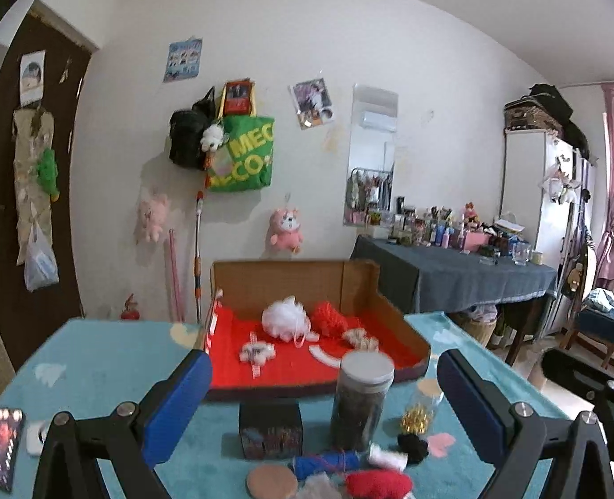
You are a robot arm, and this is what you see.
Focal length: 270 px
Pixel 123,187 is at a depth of 1.29 metres.
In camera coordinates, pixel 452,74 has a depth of 1.47 metres.
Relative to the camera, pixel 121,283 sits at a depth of 1.41 metres.
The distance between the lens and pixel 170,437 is 0.07 metres.
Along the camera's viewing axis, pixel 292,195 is 1.50 metres out.
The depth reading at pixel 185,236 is 1.43 metres.
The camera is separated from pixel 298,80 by 1.35 metres.
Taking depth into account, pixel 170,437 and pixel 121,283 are 1.75 metres apart.
